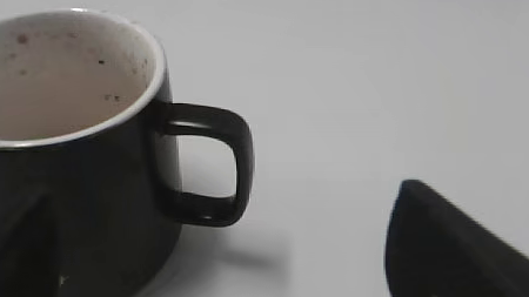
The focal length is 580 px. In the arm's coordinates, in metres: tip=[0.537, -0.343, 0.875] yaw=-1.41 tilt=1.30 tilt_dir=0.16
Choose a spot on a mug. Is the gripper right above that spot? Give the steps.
Mug: at (48, 103)
Going straight down, the gripper lands: below the image
Error right in the image: about -0.073 m
Error up in the image: about 0.114 m
Image right, in the arm's axes = (cos(yaw), sin(yaw)) = (cos(-1.41), sin(-1.41)) = (0.160, -0.987)
Image up, in the arm's axes = (-sin(yaw), cos(yaw)) = (0.987, 0.160)
Move = error right * image right + error up * image up = -0.073 * (0.160, -0.987) + 0.114 * (0.987, 0.160) = (0.101, 0.090) m
Target = tip + move = (0.537, -0.343) + (0.101, 0.090) = (0.638, -0.253) m
Length of the move = sqrt(0.101^2 + 0.090^2) = 0.135 m
Lined up (within 0.02 m)? 0.135 >= 0.02, so no
